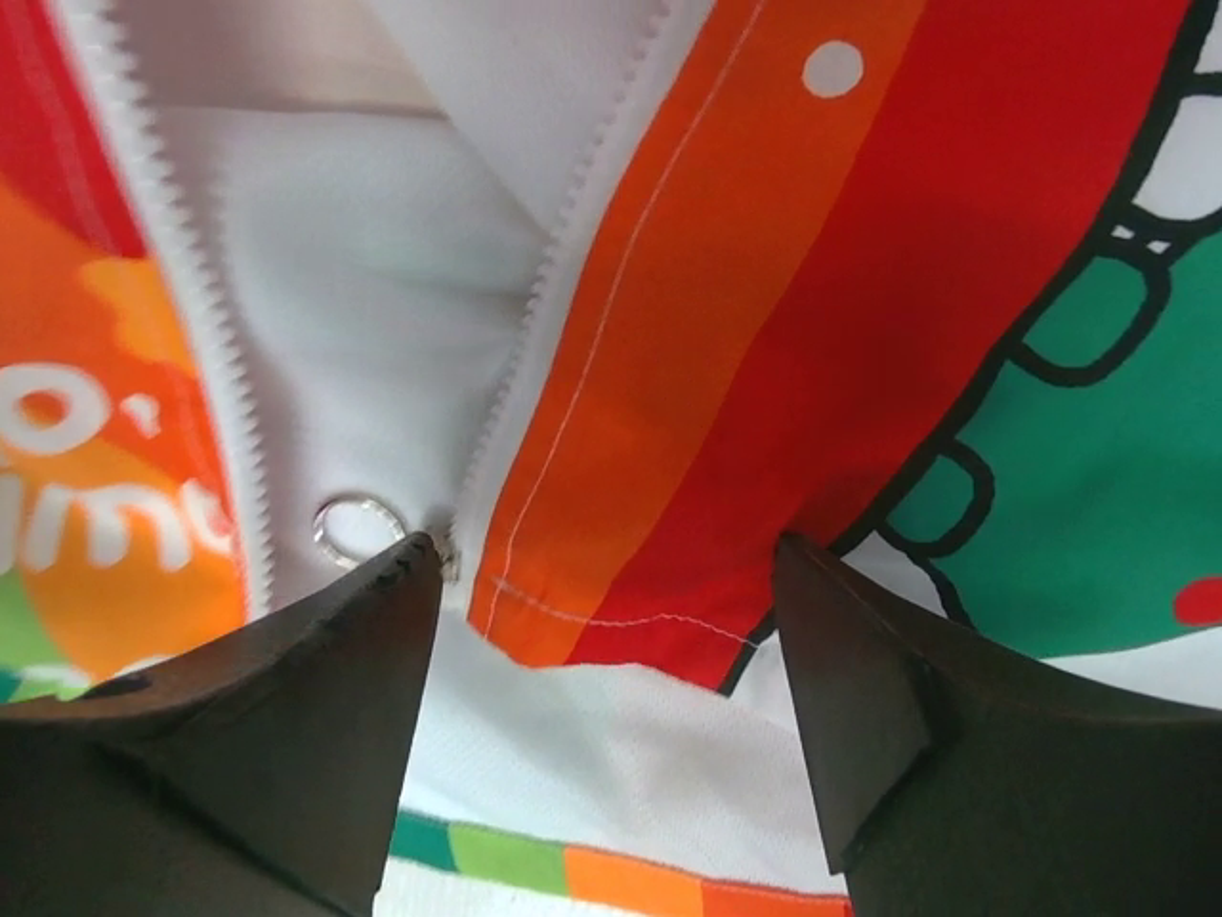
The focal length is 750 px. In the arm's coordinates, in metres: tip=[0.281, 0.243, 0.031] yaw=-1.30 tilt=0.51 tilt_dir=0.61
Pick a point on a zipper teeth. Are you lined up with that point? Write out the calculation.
Zipper teeth: pixel (100, 42)
Where the gripper would land: (606, 551)
Offset right in the picture ≈ -0.074 m
Offset up in the picture ≈ 0.089 m
Picture right, in the arm's axes = (cos(yaw), sin(yaw)) = (cos(-1.30), sin(-1.30)) = (0.267, -0.964)
Picture up, in the arm's axes = (-sin(yaw), cos(yaw)) = (0.964, 0.267)
Move = offset right · picture right + offset up · picture up = -0.074 · (0.267, -0.964) + 0.089 · (0.964, 0.267) = (0.066, 0.095) m
New position = tip + move = (0.281, 0.243) + (0.066, 0.095) = (0.347, 0.338) m
Length of the move = √(0.066² + 0.095²) = 0.116 m
Lined up (within 0.02 m)? 0.116 ≥ 0.02, so no
